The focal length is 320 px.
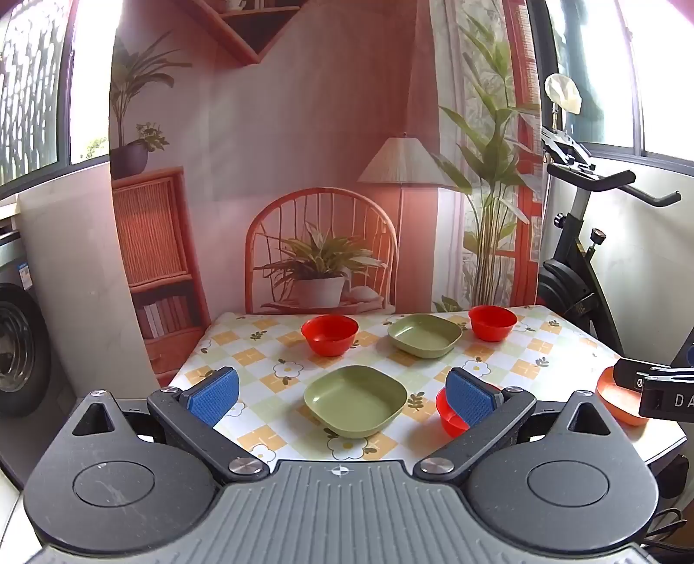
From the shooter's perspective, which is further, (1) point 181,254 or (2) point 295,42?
(1) point 181,254

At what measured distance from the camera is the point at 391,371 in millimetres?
588

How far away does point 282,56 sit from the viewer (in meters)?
0.613

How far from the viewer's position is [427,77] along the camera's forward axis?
68.8cm

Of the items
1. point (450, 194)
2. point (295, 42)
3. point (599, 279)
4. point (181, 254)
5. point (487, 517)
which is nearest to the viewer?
point (487, 517)

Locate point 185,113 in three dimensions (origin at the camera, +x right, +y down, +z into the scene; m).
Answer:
(-0.367, -0.426, 0.620)

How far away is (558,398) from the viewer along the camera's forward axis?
462 millimetres

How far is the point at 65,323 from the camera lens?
1014 mm

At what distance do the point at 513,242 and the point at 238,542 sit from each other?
1.038 m

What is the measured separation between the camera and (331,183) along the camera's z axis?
2.504 ft

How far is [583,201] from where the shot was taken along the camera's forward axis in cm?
79.2

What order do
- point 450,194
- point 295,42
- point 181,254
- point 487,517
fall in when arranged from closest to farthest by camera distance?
point 487,517
point 295,42
point 181,254
point 450,194

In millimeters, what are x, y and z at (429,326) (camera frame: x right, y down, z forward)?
(201, 76, 718)

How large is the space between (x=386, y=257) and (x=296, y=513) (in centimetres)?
85.2

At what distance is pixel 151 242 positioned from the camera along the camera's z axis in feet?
2.379

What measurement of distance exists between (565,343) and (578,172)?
1.713ft

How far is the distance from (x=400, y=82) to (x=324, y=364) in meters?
0.698

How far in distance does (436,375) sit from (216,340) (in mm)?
482

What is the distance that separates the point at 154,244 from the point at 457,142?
0.843 meters

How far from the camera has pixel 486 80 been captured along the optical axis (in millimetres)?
711

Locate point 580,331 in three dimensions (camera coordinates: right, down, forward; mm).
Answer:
(629, 100, 678)

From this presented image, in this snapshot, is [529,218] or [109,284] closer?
[529,218]
